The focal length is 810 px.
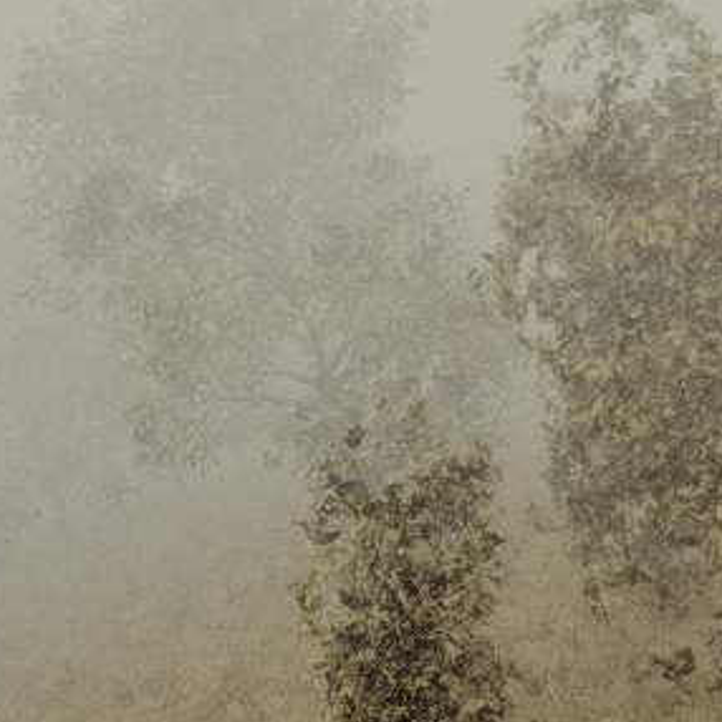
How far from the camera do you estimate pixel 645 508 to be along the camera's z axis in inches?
340

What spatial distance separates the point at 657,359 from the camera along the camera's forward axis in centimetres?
866

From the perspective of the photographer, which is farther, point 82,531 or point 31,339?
point 82,531

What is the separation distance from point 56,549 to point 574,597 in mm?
27872

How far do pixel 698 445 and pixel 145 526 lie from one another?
95.9 ft

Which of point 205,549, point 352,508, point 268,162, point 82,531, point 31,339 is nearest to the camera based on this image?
point 352,508

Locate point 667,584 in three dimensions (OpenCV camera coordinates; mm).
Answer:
(3945, 2759, 11349)

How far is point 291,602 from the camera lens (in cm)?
1736

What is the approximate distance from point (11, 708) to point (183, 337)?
7.53m

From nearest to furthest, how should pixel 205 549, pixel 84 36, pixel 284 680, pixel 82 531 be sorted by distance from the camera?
pixel 284 680 → pixel 84 36 → pixel 205 549 → pixel 82 531

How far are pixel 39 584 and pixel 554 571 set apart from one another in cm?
2092

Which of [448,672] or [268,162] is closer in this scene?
[448,672]

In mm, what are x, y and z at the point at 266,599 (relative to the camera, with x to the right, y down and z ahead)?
(-2046, 4811, 18073)

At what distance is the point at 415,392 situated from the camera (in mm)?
20581

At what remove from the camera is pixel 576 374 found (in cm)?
953

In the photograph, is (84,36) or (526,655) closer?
(526,655)

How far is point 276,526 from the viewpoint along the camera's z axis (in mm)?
24456

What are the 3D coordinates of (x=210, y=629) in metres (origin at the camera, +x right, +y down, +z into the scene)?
(-3.10, 5.24, 17.47)

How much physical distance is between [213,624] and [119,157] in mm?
10252

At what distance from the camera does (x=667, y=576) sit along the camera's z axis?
11349mm

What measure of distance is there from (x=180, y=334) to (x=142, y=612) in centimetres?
690

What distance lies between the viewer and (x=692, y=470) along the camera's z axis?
27.8ft
